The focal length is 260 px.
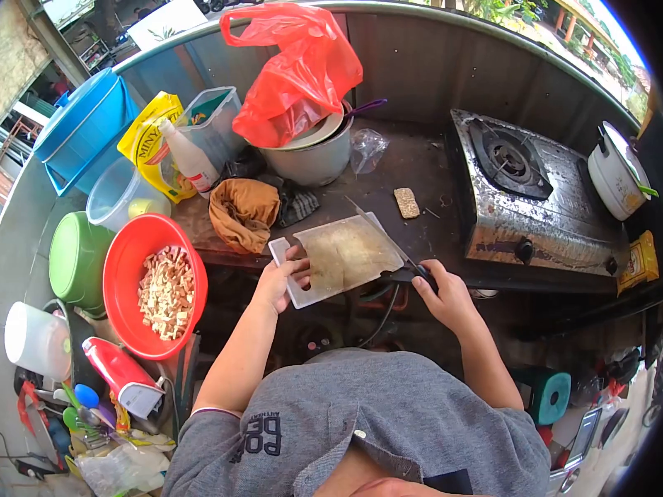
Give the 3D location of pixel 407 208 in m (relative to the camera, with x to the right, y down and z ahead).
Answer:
(0.174, -0.090, 0.556)

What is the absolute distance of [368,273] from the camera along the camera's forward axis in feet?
1.583

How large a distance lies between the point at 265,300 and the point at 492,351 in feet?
1.214

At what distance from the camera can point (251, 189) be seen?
0.512 m

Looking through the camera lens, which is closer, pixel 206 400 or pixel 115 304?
pixel 206 400

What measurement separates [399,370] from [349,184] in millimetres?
453

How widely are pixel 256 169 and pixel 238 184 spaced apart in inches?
3.58

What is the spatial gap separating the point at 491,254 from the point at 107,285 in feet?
3.011

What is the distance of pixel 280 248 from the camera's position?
476 millimetres

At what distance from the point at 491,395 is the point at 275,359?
110.1cm

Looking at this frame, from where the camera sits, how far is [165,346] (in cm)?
48.6

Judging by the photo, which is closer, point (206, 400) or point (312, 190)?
point (206, 400)

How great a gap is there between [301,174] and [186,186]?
12.93 inches

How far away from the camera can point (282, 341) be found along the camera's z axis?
4.119 feet

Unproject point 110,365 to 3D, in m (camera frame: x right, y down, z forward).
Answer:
(-0.453, 0.247, 0.339)

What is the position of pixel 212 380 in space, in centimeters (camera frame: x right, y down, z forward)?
(-17.5, 20.1, 31.8)

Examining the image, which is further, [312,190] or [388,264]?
[312,190]

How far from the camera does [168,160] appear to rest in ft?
1.789

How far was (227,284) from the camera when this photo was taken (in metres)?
1.120

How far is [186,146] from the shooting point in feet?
1.475

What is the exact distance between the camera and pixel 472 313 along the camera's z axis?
0.332 metres
